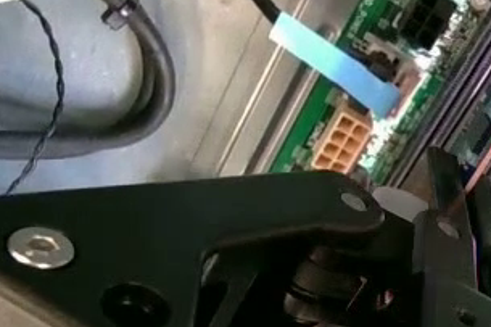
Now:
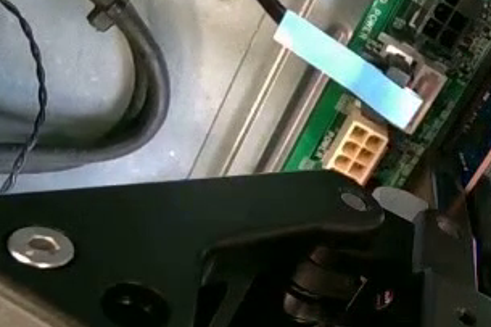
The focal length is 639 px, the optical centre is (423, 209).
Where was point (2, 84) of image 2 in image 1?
[23, 77]
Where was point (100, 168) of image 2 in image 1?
[110, 155]
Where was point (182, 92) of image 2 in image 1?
[186, 86]
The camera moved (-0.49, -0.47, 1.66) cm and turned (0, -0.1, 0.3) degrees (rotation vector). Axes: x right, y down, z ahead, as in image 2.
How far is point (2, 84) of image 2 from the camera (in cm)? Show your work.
Same point in image 1: (23, 77)
Lens distortion: too large to triangulate
Depth by eye ≈ 16.8 cm
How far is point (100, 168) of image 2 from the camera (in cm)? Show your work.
Same point in image 1: (110, 155)
Lens distortion: small
With the camera's turn undone = (110, 155) rotated by (0, 0.1, -0.3) degrees = (111, 157)
Shift in x = 111 - 100 = 11 px
Pixels from centre = 111 - 423 = -312 px
Depth = (focal length * move right - pixels from centre * move ahead) / shift = (639 * (-0.49) - (-312) * 1.66) / 11 = (-313.11 - (-517.92)) / 11 = 204.81 / 11 = 18.6 cm
